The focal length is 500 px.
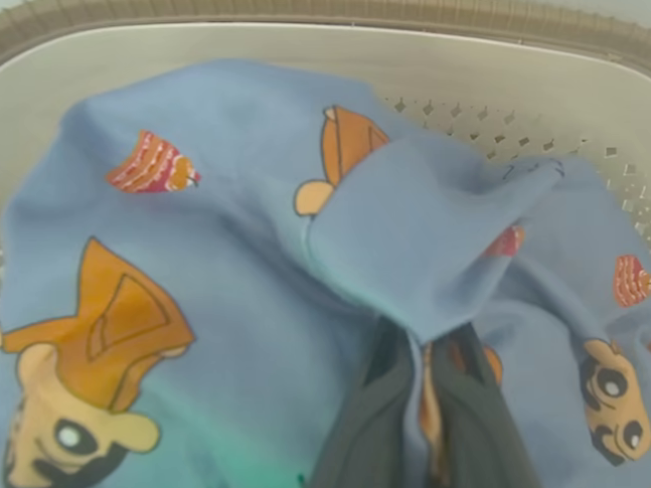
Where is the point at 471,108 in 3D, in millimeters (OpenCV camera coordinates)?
(55, -52, 184)

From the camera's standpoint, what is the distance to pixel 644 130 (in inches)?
6.26

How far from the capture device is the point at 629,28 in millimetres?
151

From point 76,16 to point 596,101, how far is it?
0.172 meters

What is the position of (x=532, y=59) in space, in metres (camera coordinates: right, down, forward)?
(0.069, -0.063, 0.157)

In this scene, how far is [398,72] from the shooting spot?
17.2 cm

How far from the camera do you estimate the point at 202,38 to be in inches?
6.55

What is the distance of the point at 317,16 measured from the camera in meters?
0.162

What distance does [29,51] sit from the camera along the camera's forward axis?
16.5cm

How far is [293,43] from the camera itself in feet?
0.540

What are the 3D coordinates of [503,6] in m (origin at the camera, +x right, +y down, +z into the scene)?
(0.057, -0.078, 0.151)

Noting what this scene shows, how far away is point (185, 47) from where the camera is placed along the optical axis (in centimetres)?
16.9

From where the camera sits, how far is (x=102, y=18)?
167 mm
